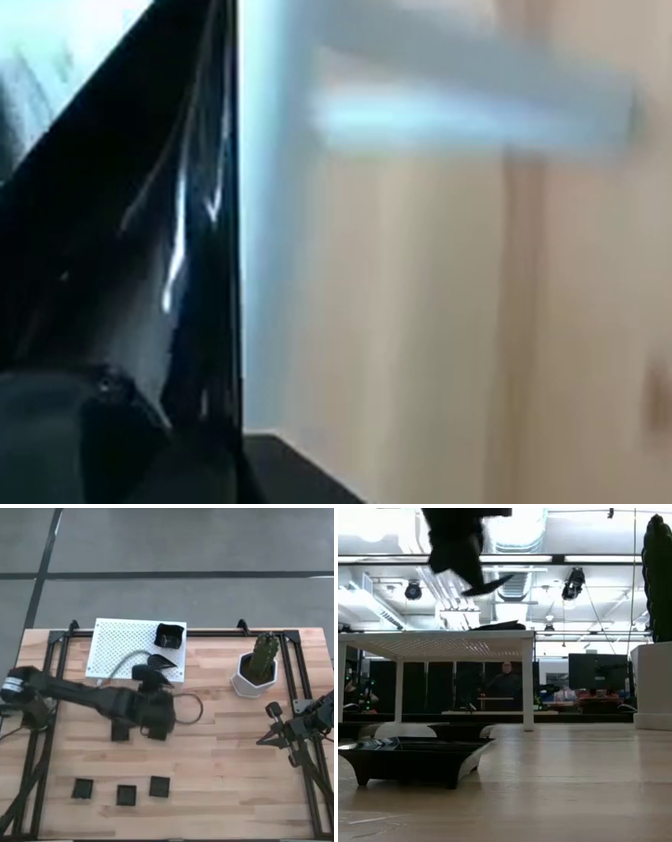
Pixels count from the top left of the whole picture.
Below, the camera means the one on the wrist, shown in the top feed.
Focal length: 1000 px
Input: Give me the depth of the spot at (x=90, y=189).
Output: 11.3 cm
Input: Give me the depth of the spot at (x=400, y=127).
Output: 33.1 cm
Input: Give me the depth of the spot at (x=210, y=207).
Output: 11.0 cm
